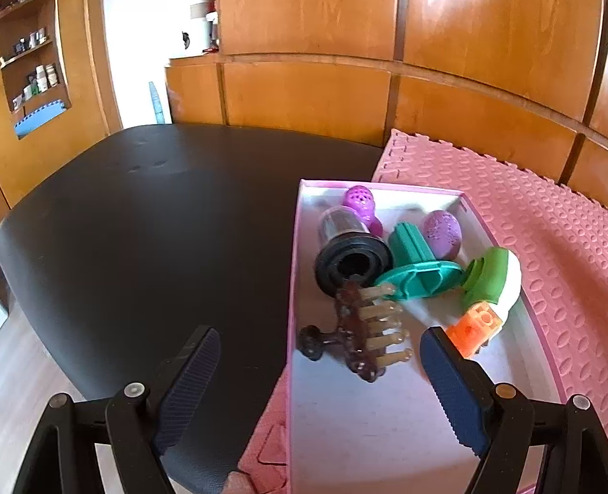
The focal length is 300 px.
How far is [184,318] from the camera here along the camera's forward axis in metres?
0.253

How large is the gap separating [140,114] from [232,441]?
179.7 centimetres

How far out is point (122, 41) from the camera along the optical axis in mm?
1128

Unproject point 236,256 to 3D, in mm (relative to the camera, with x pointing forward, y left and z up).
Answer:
(311, 72, -10)

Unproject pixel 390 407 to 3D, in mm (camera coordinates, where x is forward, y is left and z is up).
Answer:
(164, -55, -104)

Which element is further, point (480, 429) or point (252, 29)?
point (252, 29)

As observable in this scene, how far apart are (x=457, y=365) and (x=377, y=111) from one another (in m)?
0.530

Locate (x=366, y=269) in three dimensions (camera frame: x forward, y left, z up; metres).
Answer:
(0.214, -0.046, -0.017)

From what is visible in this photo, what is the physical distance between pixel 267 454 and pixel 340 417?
0.052 m

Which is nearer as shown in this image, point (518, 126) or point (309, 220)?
point (309, 220)

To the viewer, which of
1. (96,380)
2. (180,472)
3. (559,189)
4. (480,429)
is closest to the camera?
(480,429)

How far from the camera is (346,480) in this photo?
0.130 metres

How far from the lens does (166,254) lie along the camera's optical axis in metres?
0.320

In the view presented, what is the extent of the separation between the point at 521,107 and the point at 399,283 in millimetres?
450

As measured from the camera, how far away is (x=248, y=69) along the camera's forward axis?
1.805ft

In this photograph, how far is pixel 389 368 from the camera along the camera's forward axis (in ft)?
0.608

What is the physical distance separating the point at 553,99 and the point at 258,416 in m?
0.629

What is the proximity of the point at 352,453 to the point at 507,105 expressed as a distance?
1.842 feet

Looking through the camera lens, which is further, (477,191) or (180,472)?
(477,191)

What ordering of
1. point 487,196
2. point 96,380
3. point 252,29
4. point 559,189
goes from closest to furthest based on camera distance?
point 96,380 → point 487,196 → point 559,189 → point 252,29

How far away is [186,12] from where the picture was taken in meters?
0.780

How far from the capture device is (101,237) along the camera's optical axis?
13.86 inches

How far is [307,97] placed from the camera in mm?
546
